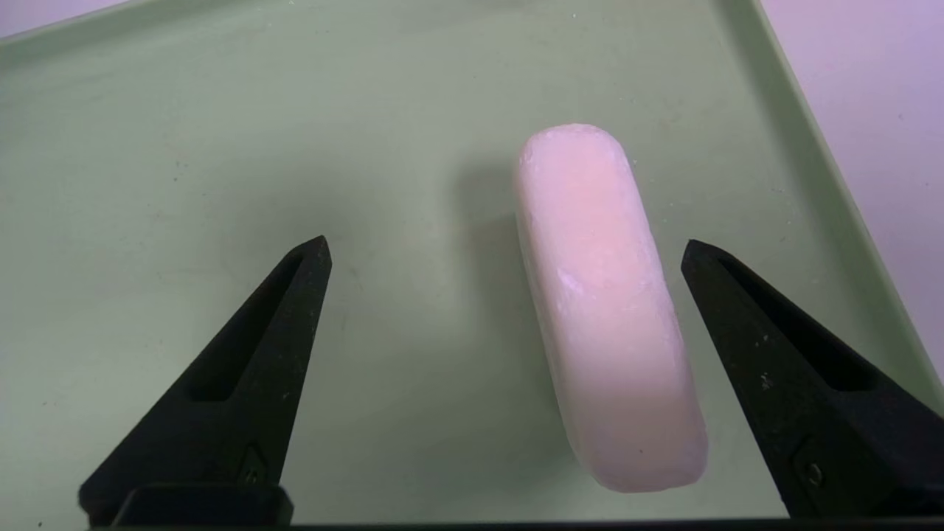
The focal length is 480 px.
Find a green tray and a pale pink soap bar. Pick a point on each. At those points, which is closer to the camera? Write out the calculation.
Green tray: at (222, 148), depth ≈ 18.4 cm
Pale pink soap bar: at (604, 296), depth ≈ 10.6 cm
Compare the depths: 10.6 < 18.4
Answer: pale pink soap bar
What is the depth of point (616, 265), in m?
0.107
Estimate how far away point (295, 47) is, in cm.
19.0
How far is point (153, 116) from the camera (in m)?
0.188
